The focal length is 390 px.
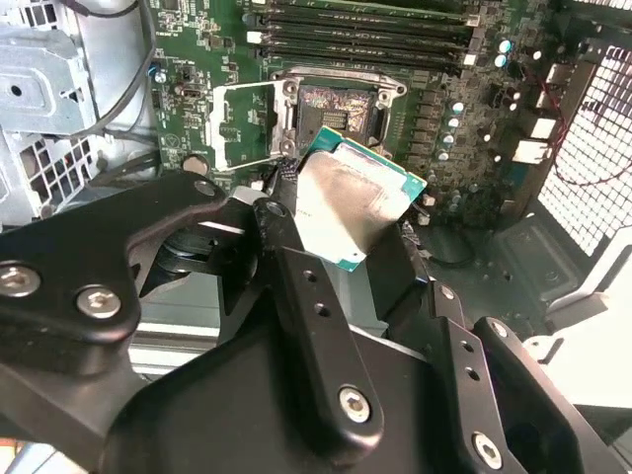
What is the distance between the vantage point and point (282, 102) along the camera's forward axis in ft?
0.960

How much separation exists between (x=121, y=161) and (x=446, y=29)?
0.948ft

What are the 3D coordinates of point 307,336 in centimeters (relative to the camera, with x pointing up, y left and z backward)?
(-1.8, 0.1, -7.0)

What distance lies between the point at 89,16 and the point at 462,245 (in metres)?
0.343

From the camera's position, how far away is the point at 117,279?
0.065m

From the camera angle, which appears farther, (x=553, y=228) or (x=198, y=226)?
(x=553, y=228)

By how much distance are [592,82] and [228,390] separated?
0.300 meters

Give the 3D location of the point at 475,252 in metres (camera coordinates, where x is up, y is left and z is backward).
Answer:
(-0.015, -0.137, -0.333)

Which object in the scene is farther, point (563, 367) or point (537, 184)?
point (537, 184)

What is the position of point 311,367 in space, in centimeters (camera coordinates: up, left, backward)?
(-2.2, 0.0, -6.5)

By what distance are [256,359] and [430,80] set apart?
0.279 meters

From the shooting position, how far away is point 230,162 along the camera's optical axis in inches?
13.10

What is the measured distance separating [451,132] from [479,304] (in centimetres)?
13.6

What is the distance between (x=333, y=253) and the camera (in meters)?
0.160

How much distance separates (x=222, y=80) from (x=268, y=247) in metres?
0.240

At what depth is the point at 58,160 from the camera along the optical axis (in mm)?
293

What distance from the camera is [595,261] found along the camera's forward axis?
229 mm

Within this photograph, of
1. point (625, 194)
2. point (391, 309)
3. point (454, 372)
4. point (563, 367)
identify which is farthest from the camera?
point (563, 367)

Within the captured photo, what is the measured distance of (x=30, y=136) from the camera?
0.259m

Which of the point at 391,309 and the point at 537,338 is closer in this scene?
the point at 391,309

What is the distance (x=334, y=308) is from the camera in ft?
0.265

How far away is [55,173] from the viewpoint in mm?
291

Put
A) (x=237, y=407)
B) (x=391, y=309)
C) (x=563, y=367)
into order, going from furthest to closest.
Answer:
(x=563, y=367) > (x=391, y=309) > (x=237, y=407)
